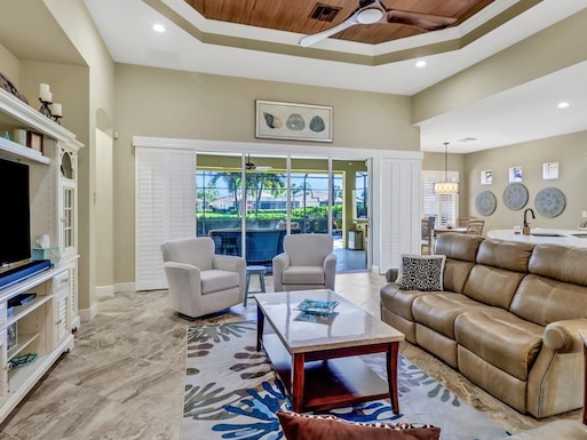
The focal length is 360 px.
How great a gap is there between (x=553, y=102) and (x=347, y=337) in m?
5.45

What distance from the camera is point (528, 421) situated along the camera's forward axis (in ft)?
6.73

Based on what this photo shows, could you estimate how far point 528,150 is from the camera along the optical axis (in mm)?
8562

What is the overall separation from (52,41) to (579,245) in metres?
5.69

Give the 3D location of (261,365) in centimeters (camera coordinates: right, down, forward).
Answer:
(-25, 116, 284)

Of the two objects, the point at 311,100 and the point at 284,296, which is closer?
the point at 284,296

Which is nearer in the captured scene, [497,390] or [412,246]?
[497,390]

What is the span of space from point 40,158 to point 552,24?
534 cm

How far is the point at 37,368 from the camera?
249cm

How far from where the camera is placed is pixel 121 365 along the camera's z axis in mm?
2857

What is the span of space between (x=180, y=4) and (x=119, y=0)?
0.66 m

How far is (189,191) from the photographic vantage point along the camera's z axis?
18.6ft

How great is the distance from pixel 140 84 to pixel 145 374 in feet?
14.2

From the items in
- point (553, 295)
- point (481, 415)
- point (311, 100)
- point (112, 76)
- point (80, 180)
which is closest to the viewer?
point (481, 415)

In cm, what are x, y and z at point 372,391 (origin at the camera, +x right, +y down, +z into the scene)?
(49, 107, 219)

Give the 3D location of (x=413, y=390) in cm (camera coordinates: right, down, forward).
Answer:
(83, 118, 242)

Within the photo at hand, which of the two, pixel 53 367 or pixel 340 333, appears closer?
pixel 340 333

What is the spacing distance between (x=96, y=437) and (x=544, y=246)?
334cm

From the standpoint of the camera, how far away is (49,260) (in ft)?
9.49

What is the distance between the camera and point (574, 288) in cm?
243

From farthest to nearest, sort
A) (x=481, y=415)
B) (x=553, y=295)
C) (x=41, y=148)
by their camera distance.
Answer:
(x=41, y=148), (x=553, y=295), (x=481, y=415)

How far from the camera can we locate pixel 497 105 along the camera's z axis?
5.50 m

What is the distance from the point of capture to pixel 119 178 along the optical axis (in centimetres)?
531
